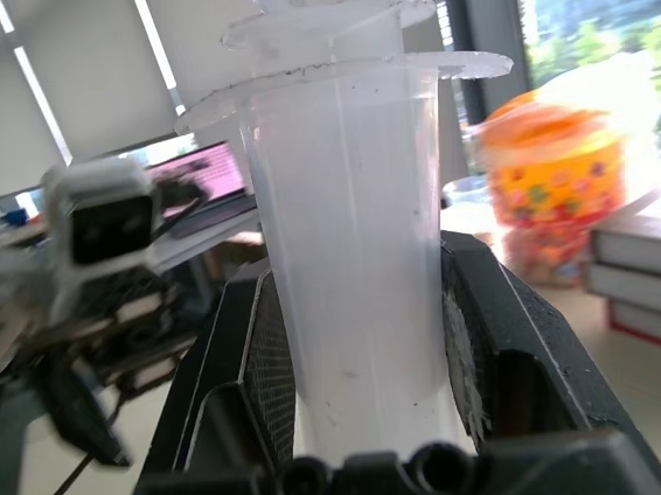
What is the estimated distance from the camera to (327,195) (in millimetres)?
75

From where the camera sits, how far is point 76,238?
20.4cm

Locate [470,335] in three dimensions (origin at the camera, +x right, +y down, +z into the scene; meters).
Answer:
(0.021, 0.013, 0.070)

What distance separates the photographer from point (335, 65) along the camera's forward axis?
0.07m

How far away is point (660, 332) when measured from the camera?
350mm

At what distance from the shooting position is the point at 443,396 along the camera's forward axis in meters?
0.09

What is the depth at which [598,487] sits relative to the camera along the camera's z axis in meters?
0.05

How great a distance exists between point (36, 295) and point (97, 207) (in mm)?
79

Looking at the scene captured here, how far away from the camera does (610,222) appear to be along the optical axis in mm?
366

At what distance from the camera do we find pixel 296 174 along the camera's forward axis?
2.95 inches

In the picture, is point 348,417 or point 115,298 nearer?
point 348,417

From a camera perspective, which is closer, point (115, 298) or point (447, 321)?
point (447, 321)

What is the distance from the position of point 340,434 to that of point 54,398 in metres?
0.19

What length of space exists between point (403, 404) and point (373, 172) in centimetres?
4.5

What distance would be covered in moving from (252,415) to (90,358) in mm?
199

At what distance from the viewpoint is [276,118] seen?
0.07m

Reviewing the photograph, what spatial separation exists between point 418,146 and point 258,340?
4.1 centimetres

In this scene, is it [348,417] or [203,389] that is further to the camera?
[348,417]

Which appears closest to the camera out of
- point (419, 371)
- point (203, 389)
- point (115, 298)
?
point (203, 389)

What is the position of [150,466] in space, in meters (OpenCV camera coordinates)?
(-0.024, 0.029, 0.061)

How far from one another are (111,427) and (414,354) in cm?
18.9

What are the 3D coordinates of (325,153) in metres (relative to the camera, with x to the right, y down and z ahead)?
(-0.001, -0.015, 0.073)

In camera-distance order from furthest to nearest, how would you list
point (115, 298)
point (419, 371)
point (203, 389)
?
point (115, 298) → point (419, 371) → point (203, 389)
